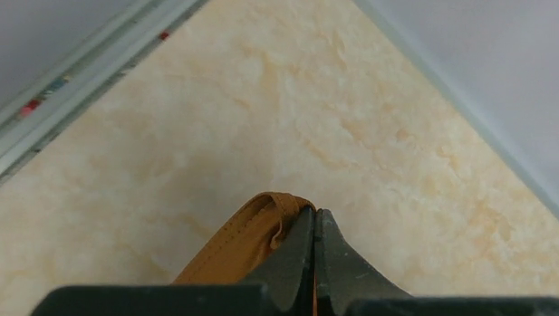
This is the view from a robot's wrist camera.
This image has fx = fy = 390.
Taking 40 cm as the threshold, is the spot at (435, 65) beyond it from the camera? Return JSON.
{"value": true}
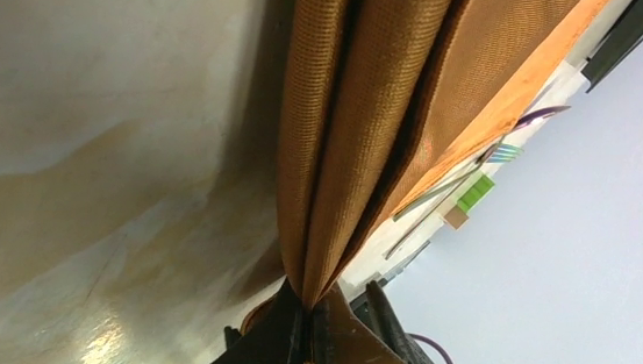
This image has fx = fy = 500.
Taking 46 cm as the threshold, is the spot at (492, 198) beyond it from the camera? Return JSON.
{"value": true}
